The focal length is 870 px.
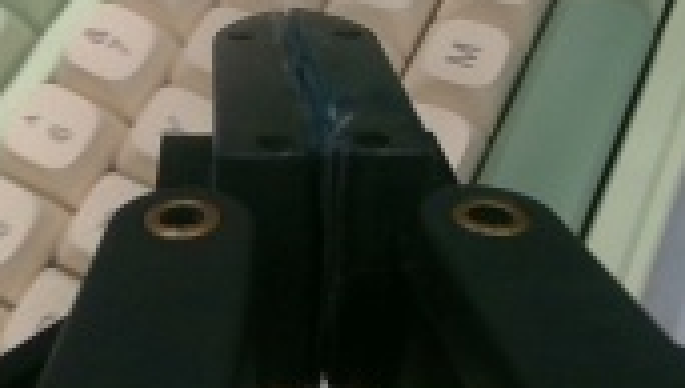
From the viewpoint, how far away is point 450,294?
67 mm

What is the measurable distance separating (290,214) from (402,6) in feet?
0.271

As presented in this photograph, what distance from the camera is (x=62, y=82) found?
14.8 centimetres

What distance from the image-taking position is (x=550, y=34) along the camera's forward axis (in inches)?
6.10

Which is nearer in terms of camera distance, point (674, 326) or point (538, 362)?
point (538, 362)

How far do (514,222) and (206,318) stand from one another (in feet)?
0.091

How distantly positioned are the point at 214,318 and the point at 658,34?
12.3cm

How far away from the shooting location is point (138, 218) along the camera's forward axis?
0.247 ft

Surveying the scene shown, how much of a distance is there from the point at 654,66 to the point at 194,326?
0.118 meters

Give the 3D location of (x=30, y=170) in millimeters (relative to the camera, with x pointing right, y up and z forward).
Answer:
(-51, 4, 138)

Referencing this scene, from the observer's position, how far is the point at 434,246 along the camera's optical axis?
7.0 cm

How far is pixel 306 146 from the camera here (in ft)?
0.263

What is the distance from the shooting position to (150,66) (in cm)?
14.9

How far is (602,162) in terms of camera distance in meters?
0.146

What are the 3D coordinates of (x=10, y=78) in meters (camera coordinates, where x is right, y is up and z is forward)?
(-0.061, 0.021, 0.153)

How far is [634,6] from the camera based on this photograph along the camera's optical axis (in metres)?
0.156

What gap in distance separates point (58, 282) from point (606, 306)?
93 millimetres

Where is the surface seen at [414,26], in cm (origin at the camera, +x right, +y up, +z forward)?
(1.2, 3.0, 15.6)
